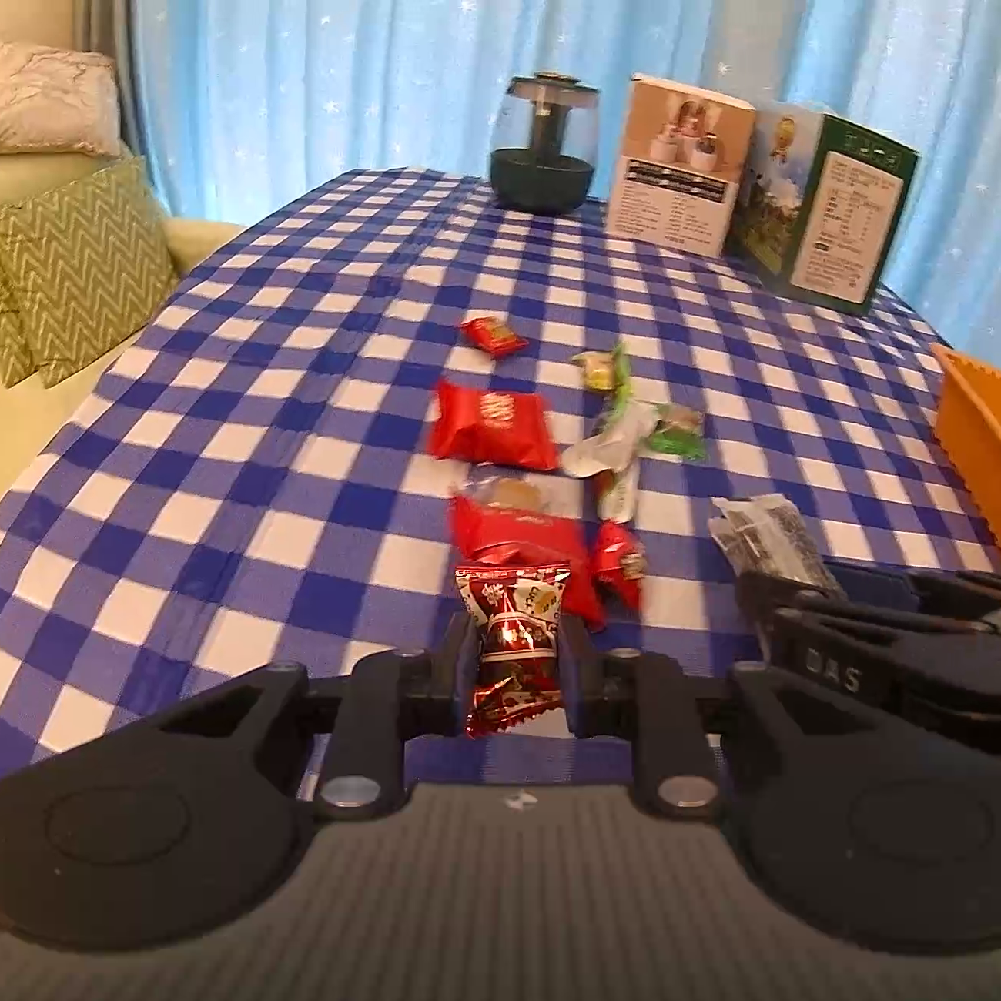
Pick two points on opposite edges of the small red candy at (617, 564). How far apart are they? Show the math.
Real size: about 2.2 cm
Endpoints: (592, 561), (645, 569)
Size in the image = sqrt((645 - 592)^2 + (569 - 561)^2) = 54 px
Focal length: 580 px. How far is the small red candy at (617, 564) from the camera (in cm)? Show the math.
Depth = focal length * real size / size in the image = 580 * 2.2 / 54 = 23.6 cm
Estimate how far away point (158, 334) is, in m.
0.331
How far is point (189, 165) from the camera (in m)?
1.041
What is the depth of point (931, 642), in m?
0.117
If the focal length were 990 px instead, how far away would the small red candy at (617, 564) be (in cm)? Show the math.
Depth = focal length * real size / size in the image = 990 * 2.2 / 54 = 40.3 cm
